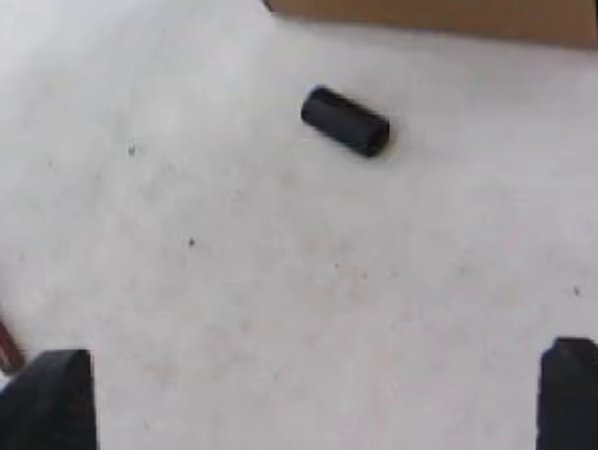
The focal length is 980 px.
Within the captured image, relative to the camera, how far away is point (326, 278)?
35.0cm

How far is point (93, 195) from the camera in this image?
390 mm

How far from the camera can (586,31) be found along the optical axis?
34.0 cm

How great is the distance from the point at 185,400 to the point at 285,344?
4.0 centimetres

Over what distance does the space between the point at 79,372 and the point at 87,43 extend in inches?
12.60

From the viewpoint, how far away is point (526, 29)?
0.354 meters

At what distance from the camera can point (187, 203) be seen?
0.375 meters

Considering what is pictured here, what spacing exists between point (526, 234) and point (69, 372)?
246 millimetres

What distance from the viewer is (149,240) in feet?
1.232

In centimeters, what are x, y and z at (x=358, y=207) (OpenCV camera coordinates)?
(2.1, -0.6, 35.5)

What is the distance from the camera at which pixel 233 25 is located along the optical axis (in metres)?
0.396

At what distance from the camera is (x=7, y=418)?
0.099 m

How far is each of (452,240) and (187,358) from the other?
0.103m

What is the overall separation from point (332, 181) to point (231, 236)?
0.139 feet

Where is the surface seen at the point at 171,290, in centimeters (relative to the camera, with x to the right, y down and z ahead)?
(-4.7, 2.4, 36.6)

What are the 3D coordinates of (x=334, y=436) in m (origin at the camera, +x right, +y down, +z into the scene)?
(0.012, 0.069, 0.333)

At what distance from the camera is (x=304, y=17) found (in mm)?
401

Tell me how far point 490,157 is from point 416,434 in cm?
9.7
